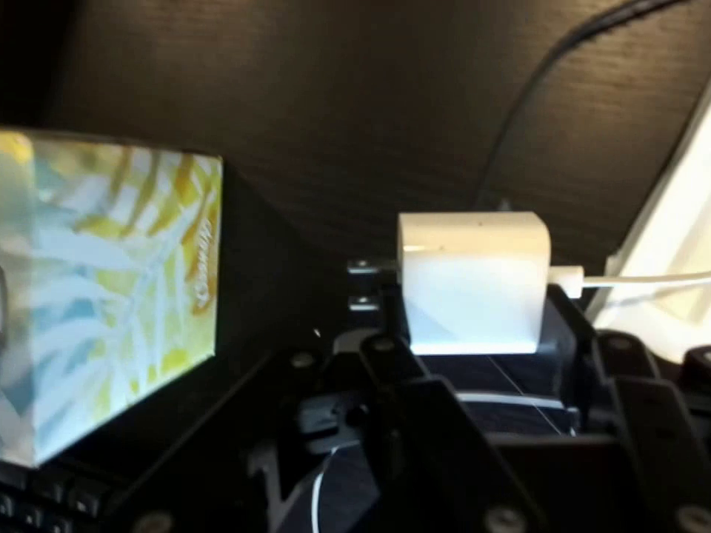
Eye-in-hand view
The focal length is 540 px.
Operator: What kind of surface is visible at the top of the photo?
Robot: It is a dark surface with a wood grain.
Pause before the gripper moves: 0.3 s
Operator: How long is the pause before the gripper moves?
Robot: The pause is 0.3 s.
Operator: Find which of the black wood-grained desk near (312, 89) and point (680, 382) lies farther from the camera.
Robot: The black wood-grained desk near (312, 89).
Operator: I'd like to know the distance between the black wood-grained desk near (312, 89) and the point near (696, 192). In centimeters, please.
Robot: 19.3 cm.
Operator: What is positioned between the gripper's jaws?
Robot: A white power adapter is between the gripper's jaws.
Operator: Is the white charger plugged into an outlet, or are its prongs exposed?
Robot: Prongs exposed
